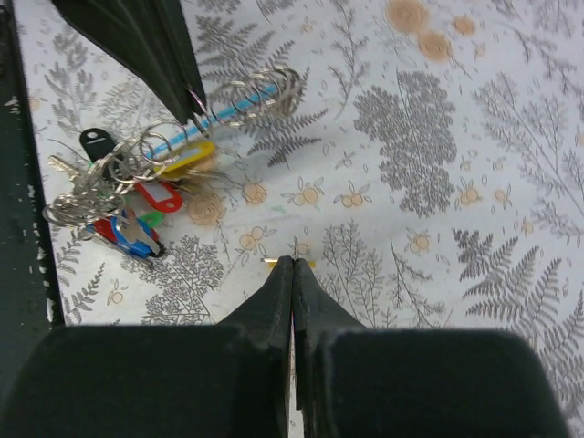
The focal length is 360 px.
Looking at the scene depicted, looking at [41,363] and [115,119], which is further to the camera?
[115,119]

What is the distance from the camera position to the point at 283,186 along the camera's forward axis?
280mm

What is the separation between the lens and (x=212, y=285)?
260 millimetres

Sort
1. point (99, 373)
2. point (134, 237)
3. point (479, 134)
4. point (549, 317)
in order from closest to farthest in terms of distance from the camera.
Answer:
point (99, 373) → point (134, 237) → point (549, 317) → point (479, 134)

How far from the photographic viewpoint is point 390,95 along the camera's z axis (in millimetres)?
304

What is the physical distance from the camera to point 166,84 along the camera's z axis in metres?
0.139

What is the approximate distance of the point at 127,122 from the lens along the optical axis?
0.285 meters

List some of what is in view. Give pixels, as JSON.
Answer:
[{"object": "keyring", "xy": [138, 158]}]

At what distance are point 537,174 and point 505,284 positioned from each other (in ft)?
0.324

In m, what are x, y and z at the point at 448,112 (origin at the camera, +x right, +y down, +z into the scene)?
(0.131, -0.094, 0.303)

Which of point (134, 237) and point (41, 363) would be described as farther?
point (134, 237)

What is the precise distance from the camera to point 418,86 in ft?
1.009

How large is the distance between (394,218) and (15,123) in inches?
12.11

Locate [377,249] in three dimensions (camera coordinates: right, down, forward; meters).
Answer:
(0.063, 0.020, 0.273)

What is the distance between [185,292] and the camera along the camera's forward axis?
258 mm

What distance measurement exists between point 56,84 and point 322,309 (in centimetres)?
31.5

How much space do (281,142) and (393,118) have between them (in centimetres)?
9.7

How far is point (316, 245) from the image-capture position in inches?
10.68
